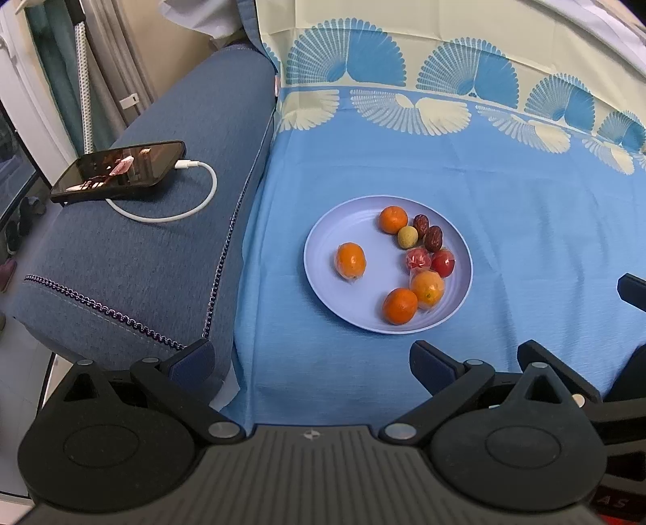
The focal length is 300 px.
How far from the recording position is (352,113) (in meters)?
0.578

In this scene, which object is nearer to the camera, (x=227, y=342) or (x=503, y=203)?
(x=227, y=342)

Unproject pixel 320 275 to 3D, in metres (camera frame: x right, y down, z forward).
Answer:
(0.007, 0.007, 0.346)

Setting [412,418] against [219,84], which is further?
[219,84]

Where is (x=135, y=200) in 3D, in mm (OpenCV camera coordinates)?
(-165, -64, 237)

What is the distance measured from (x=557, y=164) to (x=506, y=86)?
0.239 m

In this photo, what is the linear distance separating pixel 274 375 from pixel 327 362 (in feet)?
0.180

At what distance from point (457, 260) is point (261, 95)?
432 millimetres

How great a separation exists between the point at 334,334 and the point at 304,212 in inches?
7.34

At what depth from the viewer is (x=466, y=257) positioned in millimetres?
328

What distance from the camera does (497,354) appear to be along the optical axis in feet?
0.907

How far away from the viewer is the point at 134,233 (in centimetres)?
22.4

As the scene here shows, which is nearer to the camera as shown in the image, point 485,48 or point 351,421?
point 351,421

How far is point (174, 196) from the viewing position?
0.835 feet

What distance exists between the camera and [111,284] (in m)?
0.197

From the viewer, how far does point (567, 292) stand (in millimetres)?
301

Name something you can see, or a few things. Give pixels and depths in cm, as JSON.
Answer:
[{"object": "lilac plate", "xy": [323, 246], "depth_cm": 36.8}, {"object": "blue cloth", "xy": [525, 226], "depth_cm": 37.5}]

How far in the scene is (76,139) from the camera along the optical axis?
60.5cm
